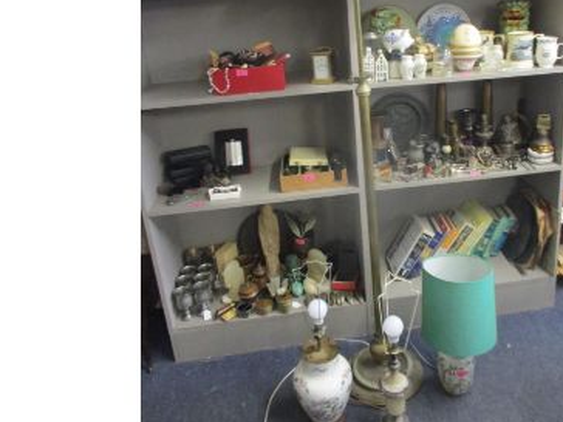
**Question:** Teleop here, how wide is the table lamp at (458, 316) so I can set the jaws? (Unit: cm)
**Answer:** Best guess: 20.9 cm.

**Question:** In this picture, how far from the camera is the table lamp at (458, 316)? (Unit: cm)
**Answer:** Roughly 170.2 cm.

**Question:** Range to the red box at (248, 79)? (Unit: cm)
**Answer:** Around 185.9 cm.

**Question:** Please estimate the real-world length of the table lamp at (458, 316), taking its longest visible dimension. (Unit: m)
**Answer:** Somewhere around 0.410 m.

